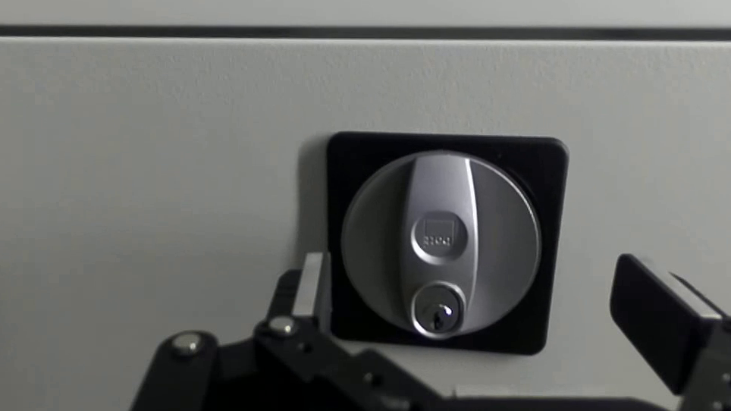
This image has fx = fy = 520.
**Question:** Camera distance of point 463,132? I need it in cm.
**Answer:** Maybe 20.1 centimetres.

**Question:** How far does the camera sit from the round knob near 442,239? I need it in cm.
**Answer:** 19.7 centimetres from the camera.

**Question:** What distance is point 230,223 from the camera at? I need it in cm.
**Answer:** Approximately 22.5 centimetres.

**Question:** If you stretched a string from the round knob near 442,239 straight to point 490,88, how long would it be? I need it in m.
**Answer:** Looks like 0.060 metres.

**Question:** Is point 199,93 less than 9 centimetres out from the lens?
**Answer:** No.

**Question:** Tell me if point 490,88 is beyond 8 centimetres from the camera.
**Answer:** Yes.

